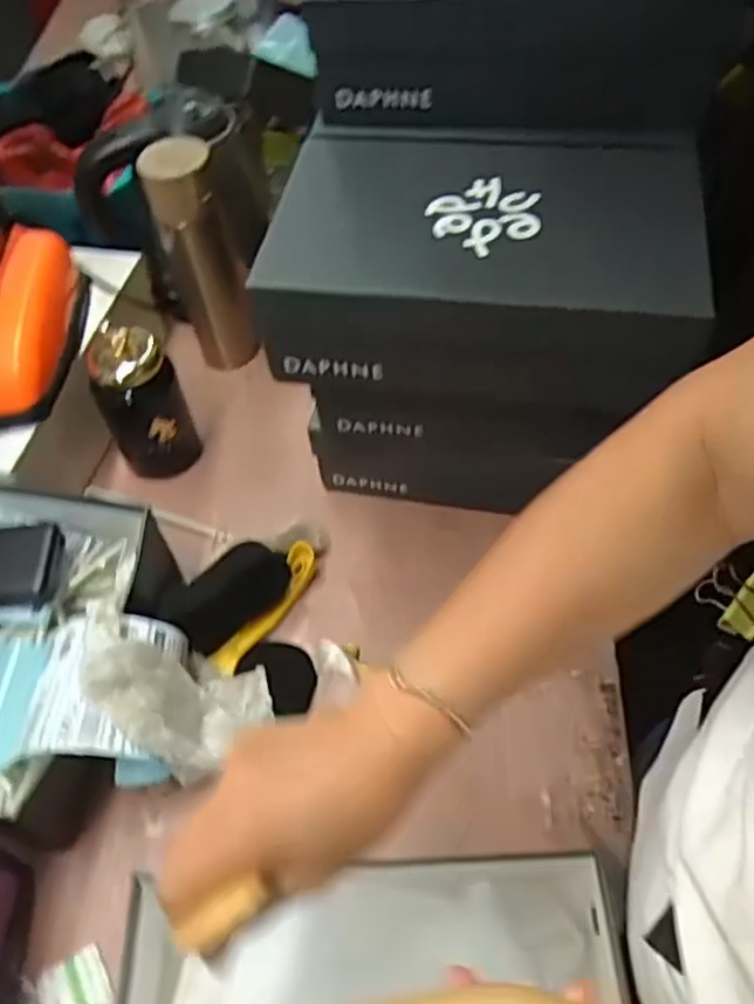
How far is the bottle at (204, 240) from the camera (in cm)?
78.6
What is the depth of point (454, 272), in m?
0.535
